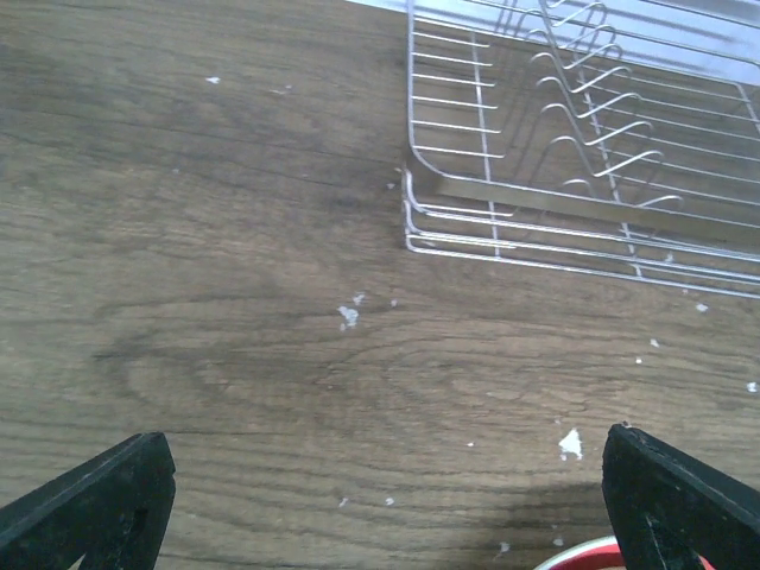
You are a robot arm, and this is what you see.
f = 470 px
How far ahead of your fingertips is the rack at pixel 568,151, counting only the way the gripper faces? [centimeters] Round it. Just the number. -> 38
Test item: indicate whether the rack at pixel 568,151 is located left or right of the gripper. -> right
